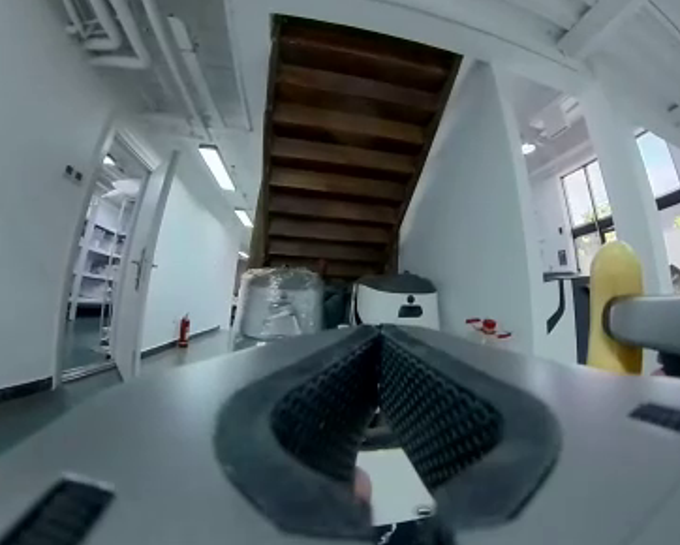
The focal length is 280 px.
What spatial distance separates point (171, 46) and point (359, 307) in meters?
2.064

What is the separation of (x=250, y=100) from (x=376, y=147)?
3.515 feet

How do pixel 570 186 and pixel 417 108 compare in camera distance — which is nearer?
pixel 417 108

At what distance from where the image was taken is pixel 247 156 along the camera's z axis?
307.0cm

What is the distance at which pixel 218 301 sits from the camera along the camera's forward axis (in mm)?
5192

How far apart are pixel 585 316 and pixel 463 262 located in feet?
2.796

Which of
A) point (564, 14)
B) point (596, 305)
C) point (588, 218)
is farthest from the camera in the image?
point (588, 218)

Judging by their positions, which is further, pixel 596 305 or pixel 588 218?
pixel 588 218

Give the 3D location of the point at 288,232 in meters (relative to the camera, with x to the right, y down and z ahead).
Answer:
(-0.470, -0.352, 2.562)

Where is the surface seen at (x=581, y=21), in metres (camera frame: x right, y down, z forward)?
(1.542, -1.503, 0.936)

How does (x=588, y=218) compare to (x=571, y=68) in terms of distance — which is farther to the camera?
(x=588, y=218)

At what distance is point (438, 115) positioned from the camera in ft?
5.555

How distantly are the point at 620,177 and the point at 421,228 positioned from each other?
155.9 cm

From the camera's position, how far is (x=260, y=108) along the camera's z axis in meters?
2.007

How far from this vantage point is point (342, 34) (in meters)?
1.351

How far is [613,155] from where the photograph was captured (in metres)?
1.232

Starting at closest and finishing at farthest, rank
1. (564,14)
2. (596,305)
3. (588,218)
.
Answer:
(596,305)
(564,14)
(588,218)

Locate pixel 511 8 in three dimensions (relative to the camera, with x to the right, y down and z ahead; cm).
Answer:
(103.2, -154.6, 102.6)

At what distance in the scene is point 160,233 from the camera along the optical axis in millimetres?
2999

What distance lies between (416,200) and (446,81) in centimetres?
112.8

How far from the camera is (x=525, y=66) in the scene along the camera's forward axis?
1.230m

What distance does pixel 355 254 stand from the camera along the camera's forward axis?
2.828 meters

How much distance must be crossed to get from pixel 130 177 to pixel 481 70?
3.912 meters
